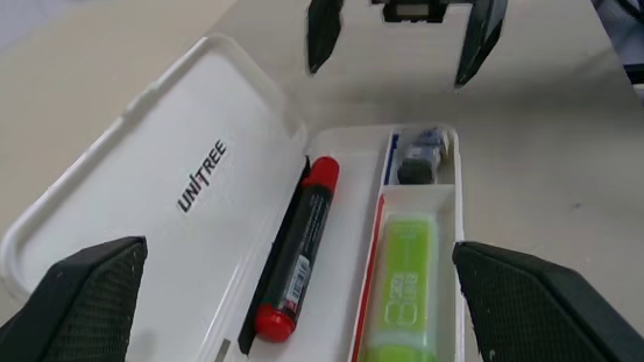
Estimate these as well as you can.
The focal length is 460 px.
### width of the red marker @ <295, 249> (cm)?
~1.5 centimeters

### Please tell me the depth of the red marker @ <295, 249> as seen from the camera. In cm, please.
~21.0 centimeters

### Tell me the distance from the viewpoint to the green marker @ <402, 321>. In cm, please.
~17.1 centimeters

